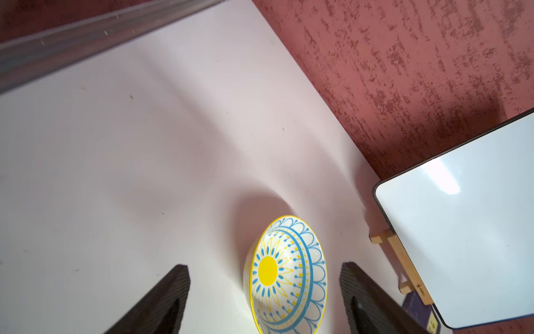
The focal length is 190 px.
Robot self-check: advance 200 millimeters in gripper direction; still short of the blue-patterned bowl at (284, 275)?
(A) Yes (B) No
(B)
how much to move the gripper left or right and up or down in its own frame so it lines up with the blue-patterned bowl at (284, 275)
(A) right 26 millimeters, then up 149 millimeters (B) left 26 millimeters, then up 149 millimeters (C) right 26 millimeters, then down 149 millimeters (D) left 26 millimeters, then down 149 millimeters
(C)
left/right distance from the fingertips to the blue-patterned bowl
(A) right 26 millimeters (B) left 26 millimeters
(A)
